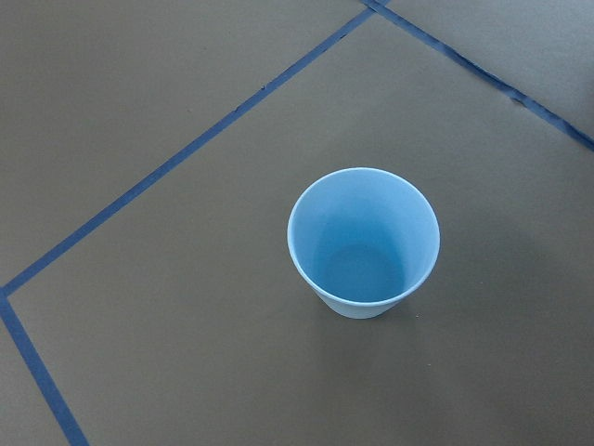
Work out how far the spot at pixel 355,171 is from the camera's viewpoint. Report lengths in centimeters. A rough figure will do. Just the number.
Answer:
23
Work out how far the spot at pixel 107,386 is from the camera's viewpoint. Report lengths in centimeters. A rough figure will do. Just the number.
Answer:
29
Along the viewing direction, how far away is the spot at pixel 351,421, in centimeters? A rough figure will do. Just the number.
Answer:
26
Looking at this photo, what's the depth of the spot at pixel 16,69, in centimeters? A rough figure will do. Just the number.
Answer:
42
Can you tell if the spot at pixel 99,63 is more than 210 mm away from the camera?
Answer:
Yes.
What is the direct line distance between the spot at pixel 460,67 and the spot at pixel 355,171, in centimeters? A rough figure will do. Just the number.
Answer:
19
